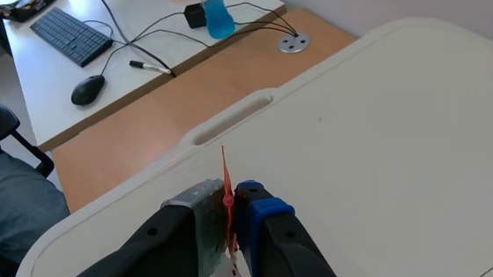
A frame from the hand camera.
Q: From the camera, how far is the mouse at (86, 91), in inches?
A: About 32.7 in from the camera.
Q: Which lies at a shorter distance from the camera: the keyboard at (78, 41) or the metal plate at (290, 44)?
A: The metal plate sits closer.
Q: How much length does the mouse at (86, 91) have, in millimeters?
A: 98 mm end to end.
